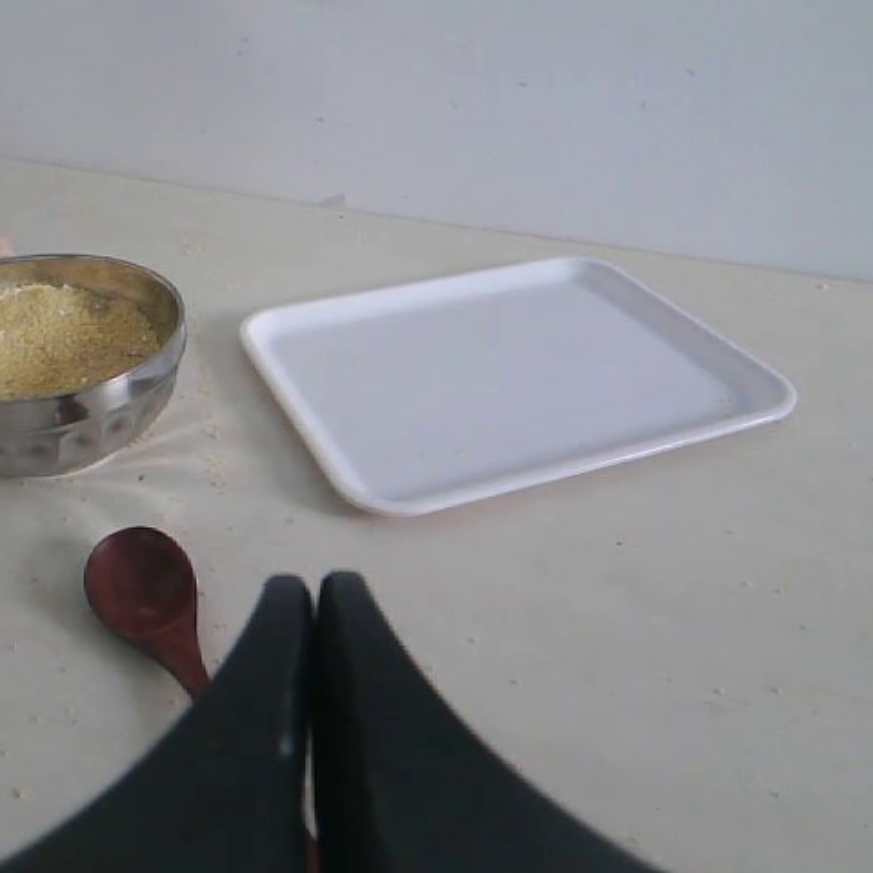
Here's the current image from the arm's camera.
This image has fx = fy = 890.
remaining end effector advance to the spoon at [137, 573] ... 21.2 centimeters
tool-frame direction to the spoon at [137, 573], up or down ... down
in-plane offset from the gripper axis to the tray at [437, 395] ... right: 6.7 centimeters and down: 9.6 centimeters
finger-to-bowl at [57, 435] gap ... 27.6 centimeters
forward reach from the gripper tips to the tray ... 35.1 centimeters
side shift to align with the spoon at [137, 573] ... left: 7.1 centimeters
